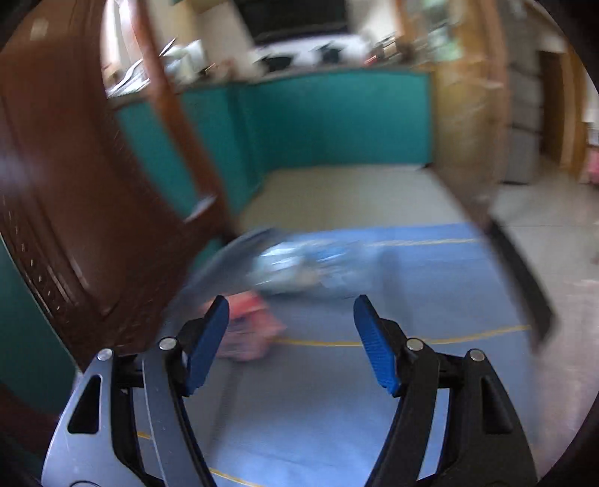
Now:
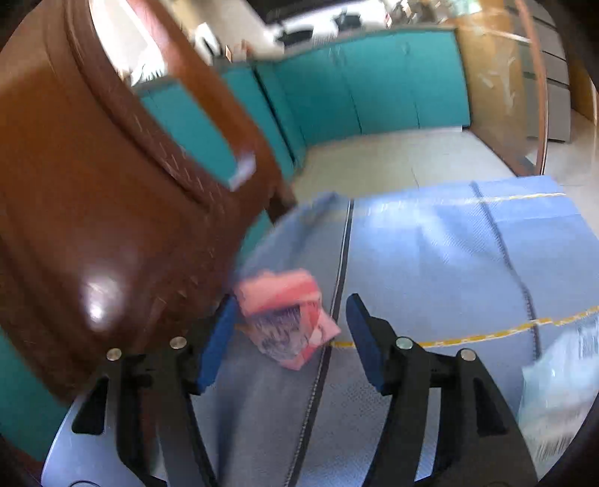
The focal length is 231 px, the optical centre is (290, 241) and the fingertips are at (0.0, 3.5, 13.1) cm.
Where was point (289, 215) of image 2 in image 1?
[229, 245]
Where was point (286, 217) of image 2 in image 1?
[226, 247]
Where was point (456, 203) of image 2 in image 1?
[370, 244]
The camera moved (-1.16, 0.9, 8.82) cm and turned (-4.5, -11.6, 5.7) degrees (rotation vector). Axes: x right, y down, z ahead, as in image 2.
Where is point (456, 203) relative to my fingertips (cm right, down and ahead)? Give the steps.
Same point in image 1: (370, 244)
Lens distortion: too large to triangulate
Depth by eye ~ 19.3 cm
Right of the camera ~ 17.4 cm
Down from the camera ~ -4.0 cm
Offset = (right, down, depth) - fingertips = (17.4, -4.0, 19.3) - (0.0, 3.5, 13.1) = (17.4, -7.5, 6.2) cm
Between the fingers? no
